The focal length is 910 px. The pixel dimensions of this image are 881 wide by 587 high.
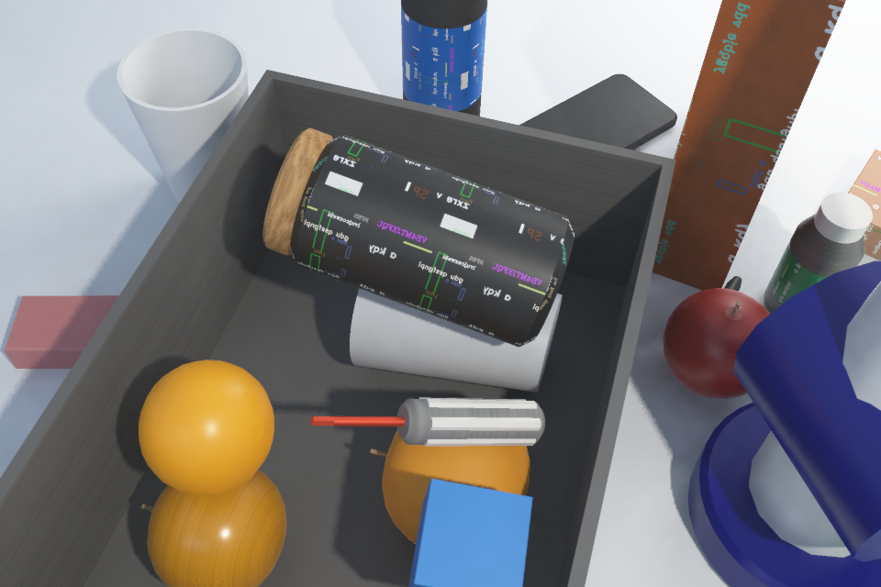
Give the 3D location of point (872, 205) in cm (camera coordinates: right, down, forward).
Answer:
(30.3, -6.2, 64.1)

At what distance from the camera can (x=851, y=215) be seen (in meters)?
0.55

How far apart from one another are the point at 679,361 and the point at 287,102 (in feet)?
0.97

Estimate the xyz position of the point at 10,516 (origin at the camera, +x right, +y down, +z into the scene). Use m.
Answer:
(-0.194, 0.101, 0.411)

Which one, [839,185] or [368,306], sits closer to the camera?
[368,306]

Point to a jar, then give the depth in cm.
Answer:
(418,236), 45.1 cm

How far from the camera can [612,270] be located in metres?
0.62

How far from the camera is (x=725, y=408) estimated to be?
0.57m

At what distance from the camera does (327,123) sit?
59.0 cm

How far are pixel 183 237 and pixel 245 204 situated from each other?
0.08m

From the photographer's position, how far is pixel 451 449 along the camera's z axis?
18.01 inches

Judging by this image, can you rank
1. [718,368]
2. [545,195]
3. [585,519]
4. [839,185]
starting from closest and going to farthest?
[585,519] < [718,368] < [545,195] < [839,185]

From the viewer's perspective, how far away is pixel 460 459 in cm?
45.5

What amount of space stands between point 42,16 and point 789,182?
2.109ft

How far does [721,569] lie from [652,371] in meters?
0.14

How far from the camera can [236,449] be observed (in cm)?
42.0

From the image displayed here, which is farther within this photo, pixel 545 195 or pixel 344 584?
pixel 545 195

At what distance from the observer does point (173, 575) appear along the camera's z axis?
0.45 m

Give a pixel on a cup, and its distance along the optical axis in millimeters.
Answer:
(184,83), 643 millimeters
